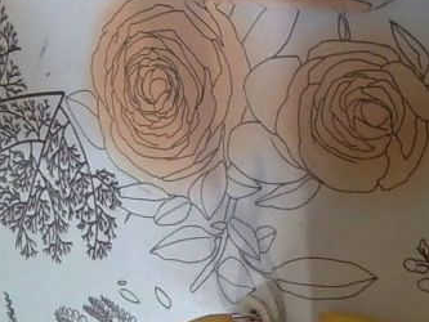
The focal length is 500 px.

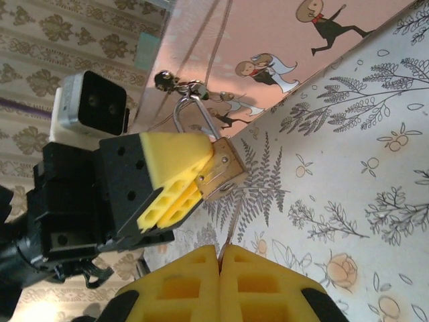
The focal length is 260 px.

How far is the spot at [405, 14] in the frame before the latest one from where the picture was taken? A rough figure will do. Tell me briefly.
Around 8 cm.
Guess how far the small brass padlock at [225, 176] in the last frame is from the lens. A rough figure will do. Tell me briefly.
Roughly 14 cm.
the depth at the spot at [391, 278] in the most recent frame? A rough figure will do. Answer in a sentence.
I'd say 11 cm.
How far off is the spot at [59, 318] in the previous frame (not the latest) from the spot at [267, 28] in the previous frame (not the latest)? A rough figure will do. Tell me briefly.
Roughly 9 cm in a straight line.
